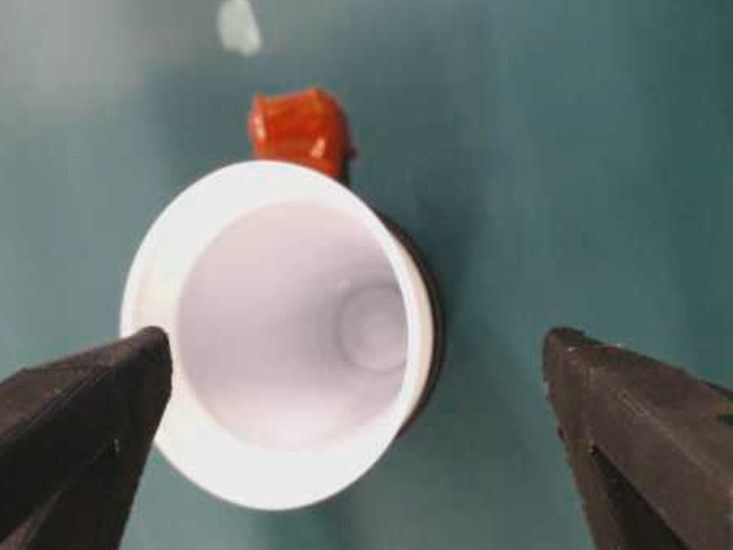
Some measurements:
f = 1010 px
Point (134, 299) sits 10 in from the camera.
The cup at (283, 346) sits 12 in from the camera.
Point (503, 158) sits 13 in from the camera.
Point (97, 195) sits 13 in from the camera.
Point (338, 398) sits 12 in from the camera.
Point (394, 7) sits 13 in from the camera.
